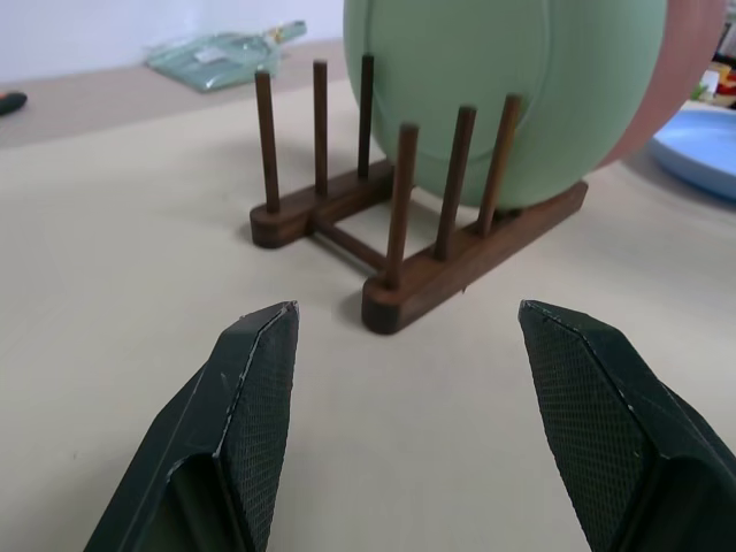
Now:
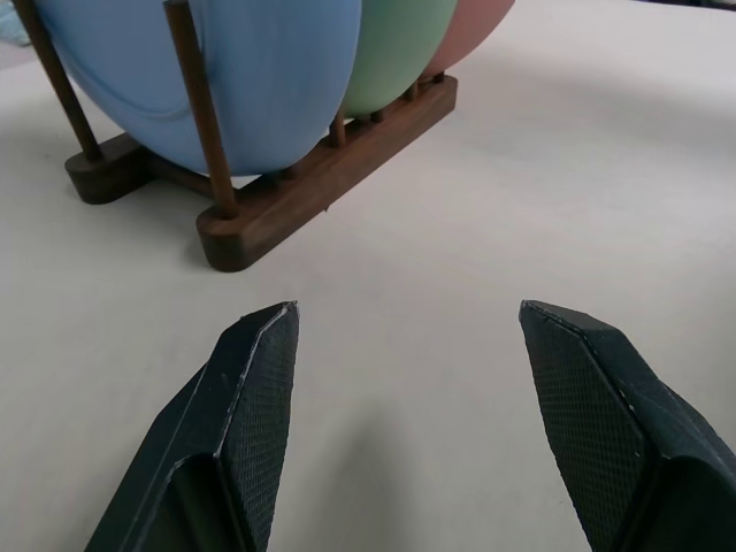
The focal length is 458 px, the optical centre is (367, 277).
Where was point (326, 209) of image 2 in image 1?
[463, 290]
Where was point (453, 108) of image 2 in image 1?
[578, 209]
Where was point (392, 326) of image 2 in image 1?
[527, 415]
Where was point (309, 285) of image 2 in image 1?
[451, 361]
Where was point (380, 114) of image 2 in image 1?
[521, 210]
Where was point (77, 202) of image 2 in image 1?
[249, 244]
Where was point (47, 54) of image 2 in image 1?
[266, 128]
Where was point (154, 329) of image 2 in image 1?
[320, 375]
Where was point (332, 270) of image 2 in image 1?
[471, 351]
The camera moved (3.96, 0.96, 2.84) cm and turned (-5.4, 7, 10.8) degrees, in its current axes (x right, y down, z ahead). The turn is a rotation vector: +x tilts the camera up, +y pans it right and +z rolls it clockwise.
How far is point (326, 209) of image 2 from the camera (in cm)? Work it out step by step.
Same point in image 1: (463, 290)
Lens distortion: small
Without the rotation = (463, 290) rotated by (5.4, -7, -10.8) degrees = (403, 234)
Disparity in x = 403 - 326 = 77 px
Pixels from centre = 403 - 367 = 36 px
Depth = (focal length · move right - pixels from centre · move ahead) / disparity = (458 · 3.96 - 36 · 2.84) / 77 = (1813.68 - 102.24) / 77 = 1711.44 / 77 = 22.2 cm
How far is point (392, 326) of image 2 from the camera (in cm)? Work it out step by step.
Same point in image 1: (527, 415)
Lens distortion: small
Without the rotation = (527, 415) rotated by (5.4, -7, -10.8) degrees = (482, 340)
Disparity in x = 482 - 392 = 90 px
Pixels from centre = 482 - 367 = 115 px
Depth = (focal length · move right - pixels from centre · move ahead) / disparity = (458 · 3.96 - 115 · 2.84) / 90 = (1813.68 - 326.6) / 90 = 1487.08 / 90 = 16.5 cm
